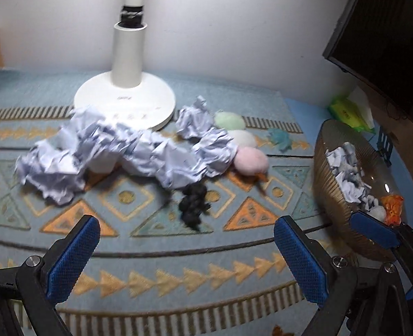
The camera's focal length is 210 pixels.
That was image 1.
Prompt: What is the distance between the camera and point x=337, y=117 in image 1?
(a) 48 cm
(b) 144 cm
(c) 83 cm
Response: (a) 48 cm

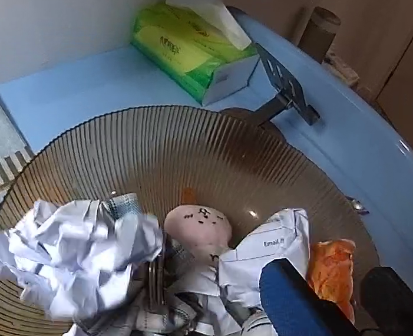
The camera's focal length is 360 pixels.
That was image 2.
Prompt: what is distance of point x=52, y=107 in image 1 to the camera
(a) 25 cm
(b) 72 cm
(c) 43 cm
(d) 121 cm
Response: (a) 25 cm

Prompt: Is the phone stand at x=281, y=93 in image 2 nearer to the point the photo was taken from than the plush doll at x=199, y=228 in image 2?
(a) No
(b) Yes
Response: (a) No

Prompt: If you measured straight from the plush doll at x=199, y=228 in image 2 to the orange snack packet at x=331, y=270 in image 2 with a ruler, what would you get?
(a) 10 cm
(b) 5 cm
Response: (a) 10 cm

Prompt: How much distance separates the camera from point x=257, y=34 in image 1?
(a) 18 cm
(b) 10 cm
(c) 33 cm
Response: (c) 33 cm

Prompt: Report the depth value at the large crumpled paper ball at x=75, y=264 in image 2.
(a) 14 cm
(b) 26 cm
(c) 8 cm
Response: (a) 14 cm

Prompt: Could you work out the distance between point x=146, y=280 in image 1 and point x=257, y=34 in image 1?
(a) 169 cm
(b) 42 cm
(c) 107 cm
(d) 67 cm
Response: (b) 42 cm

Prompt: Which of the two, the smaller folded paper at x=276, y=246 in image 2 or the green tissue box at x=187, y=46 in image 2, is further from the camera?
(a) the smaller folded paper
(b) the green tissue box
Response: (b) the green tissue box

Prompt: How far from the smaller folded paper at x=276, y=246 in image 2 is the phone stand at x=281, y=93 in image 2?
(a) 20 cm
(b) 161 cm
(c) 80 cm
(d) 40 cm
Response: (a) 20 cm

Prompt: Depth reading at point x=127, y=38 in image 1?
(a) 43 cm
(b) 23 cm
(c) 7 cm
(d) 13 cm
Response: (b) 23 cm

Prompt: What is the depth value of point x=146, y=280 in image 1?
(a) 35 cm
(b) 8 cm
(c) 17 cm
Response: (c) 17 cm

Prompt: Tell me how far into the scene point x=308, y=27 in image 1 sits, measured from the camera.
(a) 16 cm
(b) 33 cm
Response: (b) 33 cm

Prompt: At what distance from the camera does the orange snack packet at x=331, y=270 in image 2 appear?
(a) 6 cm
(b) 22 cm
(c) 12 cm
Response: (b) 22 cm

